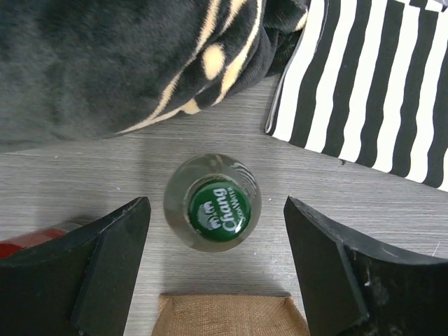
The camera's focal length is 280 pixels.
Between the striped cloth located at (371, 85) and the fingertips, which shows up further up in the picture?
the striped cloth located at (371, 85)
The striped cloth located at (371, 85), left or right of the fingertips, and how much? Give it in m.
0.164 m right
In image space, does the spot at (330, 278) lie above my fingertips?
no
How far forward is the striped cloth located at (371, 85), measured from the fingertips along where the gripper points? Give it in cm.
approximately 17.7 cm
